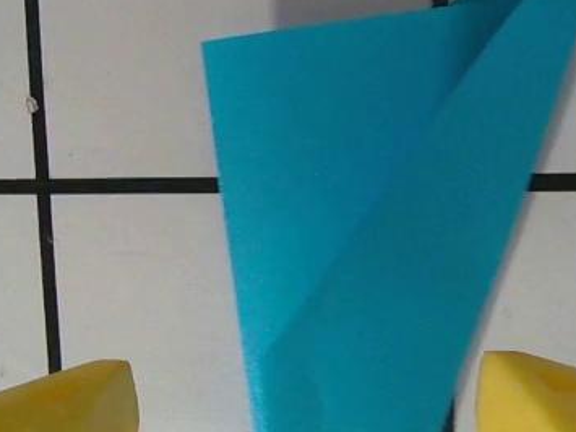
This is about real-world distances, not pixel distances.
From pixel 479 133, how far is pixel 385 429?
0.066 metres

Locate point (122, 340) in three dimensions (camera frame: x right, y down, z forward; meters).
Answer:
(-0.042, 0.031, 0.167)

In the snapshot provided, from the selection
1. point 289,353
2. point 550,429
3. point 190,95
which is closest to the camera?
point 550,429

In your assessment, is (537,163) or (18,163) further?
(18,163)

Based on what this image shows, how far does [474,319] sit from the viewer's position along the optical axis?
0.141 meters

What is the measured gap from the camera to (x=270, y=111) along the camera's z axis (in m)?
0.143

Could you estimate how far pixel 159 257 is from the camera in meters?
0.161

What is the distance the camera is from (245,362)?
15.8cm

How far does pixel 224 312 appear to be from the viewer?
160mm

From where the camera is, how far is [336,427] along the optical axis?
13.8 centimetres

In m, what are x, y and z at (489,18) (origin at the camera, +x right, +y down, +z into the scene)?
(0.042, -0.041, 0.130)

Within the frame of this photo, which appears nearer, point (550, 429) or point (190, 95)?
point (550, 429)

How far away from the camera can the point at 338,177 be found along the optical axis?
142mm

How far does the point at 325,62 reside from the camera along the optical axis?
0.453 feet

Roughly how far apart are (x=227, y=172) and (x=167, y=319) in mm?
42

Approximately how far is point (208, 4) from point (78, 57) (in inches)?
1.42

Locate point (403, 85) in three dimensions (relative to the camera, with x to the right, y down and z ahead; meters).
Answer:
(0.025, -0.028, 0.135)

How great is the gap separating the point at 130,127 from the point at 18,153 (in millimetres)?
32

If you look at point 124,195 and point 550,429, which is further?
point 124,195

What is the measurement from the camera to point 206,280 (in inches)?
6.27

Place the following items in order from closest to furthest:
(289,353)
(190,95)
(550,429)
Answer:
(550,429), (289,353), (190,95)

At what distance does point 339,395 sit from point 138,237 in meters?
0.063

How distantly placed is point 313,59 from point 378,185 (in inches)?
1.23
